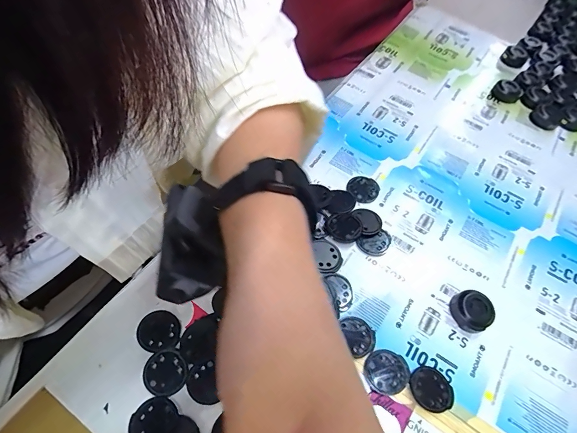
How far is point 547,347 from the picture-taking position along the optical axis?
275 millimetres

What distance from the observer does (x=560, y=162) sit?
0.403 meters

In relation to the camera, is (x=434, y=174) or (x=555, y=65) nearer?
(x=434, y=174)

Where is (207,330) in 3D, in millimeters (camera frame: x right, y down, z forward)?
(-58, 82, 244)

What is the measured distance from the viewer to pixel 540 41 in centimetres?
53.1

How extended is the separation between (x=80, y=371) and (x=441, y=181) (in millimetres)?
351

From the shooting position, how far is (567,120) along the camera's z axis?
431mm

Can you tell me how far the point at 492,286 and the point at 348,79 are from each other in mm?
282

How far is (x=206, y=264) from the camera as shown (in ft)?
0.602

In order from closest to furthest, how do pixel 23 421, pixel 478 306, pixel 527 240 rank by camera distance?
pixel 23 421 < pixel 478 306 < pixel 527 240

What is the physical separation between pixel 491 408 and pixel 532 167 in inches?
10.07

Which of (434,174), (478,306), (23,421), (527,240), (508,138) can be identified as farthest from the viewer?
(508,138)

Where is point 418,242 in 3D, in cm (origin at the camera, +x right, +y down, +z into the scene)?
(11.3, 2.4, 31.7)

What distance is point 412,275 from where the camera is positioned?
296 millimetres

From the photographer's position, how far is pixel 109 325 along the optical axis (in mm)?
243

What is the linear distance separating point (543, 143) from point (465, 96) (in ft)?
0.332

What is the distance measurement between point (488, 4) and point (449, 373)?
0.715 meters

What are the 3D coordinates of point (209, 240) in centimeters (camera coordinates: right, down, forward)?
(-4.2, 1.3, 18.4)

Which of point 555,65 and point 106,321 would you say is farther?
point 555,65

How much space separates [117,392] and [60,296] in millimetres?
103

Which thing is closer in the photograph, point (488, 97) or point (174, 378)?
point (174, 378)

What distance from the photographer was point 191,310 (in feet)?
0.838

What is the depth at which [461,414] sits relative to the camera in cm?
24.0
